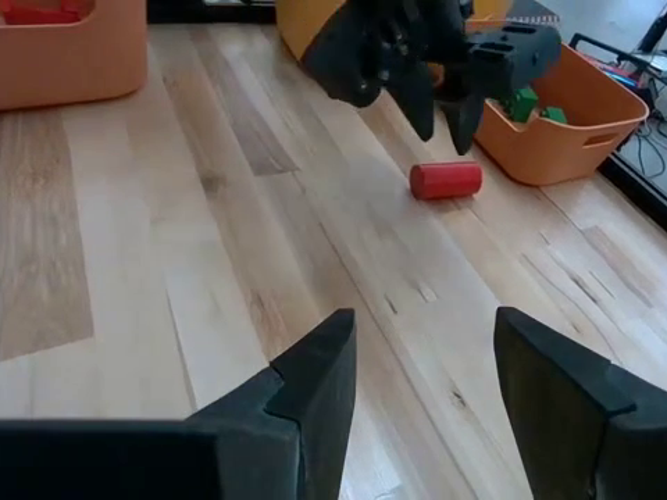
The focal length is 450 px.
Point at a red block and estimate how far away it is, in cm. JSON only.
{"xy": [450, 179], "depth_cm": 39.2}
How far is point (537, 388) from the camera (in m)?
0.080
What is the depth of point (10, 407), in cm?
22.9
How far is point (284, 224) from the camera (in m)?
0.352
